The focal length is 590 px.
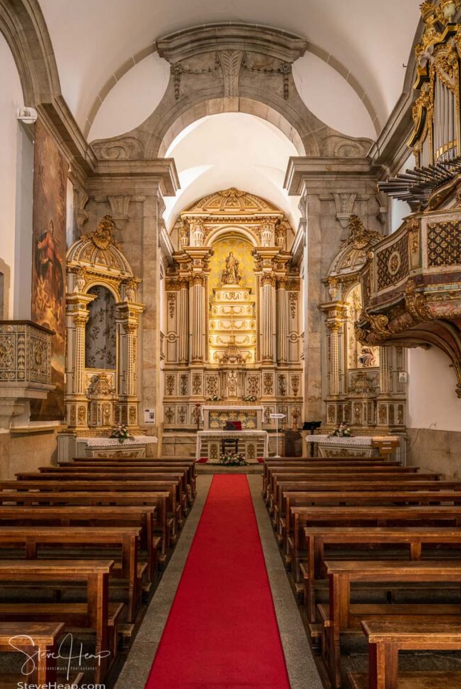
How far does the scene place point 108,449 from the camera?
40.0ft

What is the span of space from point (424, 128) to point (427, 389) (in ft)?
14.7

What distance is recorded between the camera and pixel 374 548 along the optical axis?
526 cm

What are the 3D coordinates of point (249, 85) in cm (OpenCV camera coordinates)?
(45, -635, 1454)

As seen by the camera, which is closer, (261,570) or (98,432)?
(261,570)

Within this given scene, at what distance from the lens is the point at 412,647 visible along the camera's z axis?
2319mm

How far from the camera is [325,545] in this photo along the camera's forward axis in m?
5.30

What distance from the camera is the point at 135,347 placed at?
13733 millimetres

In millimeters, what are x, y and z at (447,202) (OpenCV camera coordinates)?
(3067, -2012, 8399)

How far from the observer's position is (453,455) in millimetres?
9252

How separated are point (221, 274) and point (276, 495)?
13.3 meters

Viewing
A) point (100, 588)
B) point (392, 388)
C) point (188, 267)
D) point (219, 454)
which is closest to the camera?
point (100, 588)

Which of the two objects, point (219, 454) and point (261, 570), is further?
point (219, 454)

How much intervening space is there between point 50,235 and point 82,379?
10.7ft

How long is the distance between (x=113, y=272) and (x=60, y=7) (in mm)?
5195

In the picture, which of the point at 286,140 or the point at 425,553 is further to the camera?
the point at 286,140

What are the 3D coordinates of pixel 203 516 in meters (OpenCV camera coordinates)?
(-0.37, 2.34, 8.02)

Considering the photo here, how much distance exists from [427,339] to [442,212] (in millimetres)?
2506

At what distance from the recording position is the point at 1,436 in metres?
8.58

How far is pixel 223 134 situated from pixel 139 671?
15.9 meters

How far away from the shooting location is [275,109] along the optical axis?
1448cm

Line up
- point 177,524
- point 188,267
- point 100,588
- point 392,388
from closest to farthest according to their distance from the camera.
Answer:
point 100,588 < point 177,524 < point 392,388 < point 188,267

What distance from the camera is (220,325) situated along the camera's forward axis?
1924 centimetres
